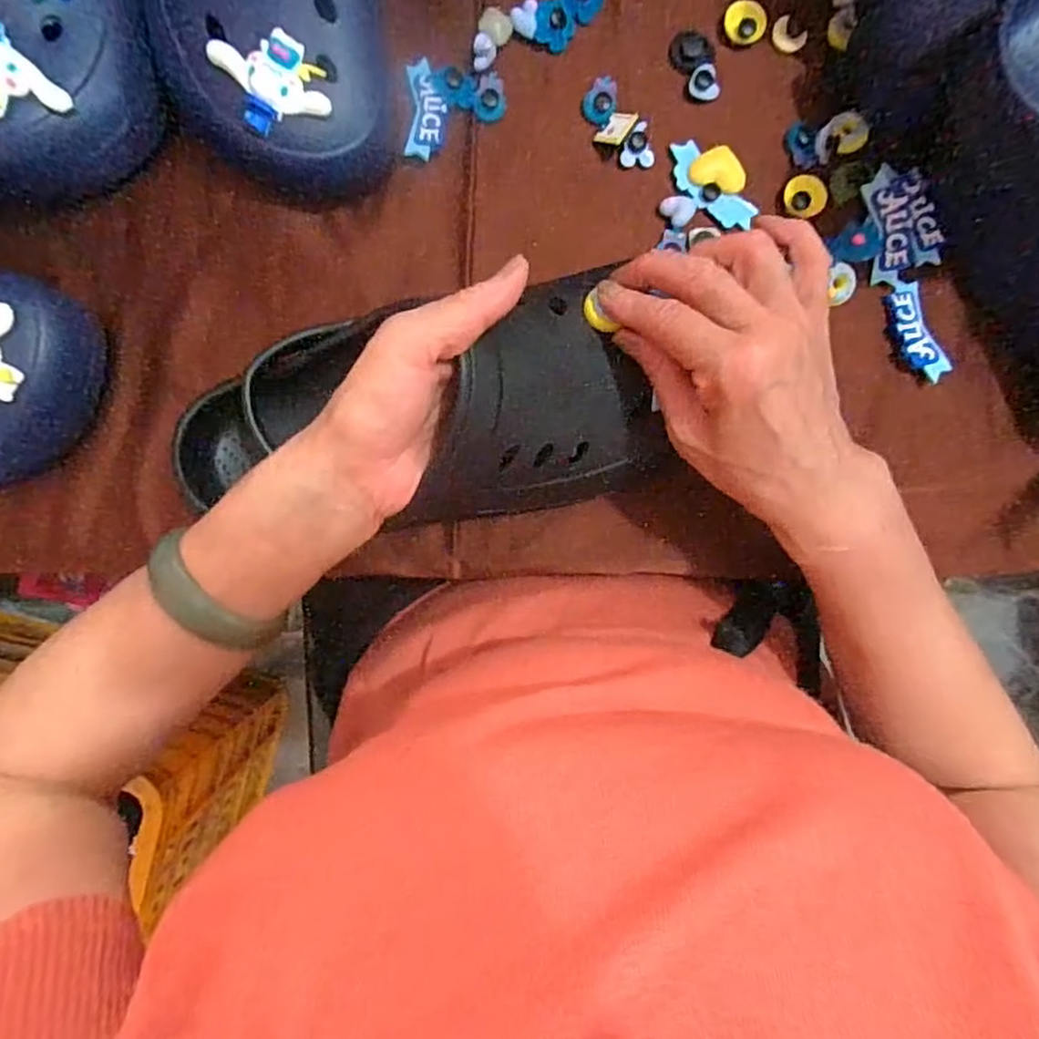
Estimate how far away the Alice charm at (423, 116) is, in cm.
37.0
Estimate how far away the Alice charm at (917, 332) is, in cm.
37.4
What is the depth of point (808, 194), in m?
0.374
